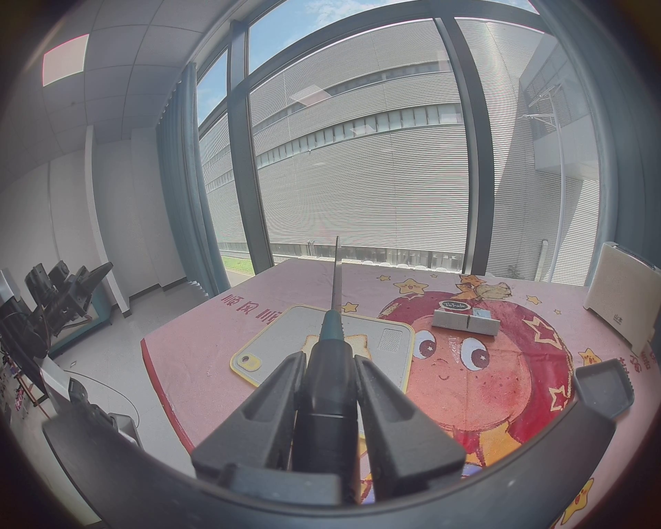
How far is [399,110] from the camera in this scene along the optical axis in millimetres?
636

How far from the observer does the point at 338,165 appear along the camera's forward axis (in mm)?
898

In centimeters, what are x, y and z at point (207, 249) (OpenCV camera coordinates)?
(-121.6, -16.3, 159.1)

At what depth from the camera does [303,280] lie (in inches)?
20.36

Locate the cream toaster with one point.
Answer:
[624, 292]

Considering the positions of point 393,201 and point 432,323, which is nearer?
point 432,323

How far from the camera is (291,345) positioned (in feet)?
0.908

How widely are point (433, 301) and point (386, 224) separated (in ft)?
2.044

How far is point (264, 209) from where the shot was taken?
1.334 metres

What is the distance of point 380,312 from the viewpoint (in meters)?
0.338

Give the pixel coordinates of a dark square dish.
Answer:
(605, 385)

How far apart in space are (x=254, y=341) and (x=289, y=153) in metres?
1.136

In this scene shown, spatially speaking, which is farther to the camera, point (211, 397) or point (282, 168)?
point (282, 168)

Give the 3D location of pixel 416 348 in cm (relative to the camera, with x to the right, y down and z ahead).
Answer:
(13.0, 12.3, 24.0)

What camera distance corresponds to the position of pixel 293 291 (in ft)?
1.506

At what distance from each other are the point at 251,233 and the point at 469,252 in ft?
4.527

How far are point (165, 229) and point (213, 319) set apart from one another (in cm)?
321.9

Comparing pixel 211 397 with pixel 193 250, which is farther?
pixel 193 250

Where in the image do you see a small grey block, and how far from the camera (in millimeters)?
[462, 319], 245 millimeters

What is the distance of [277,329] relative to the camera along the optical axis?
319mm
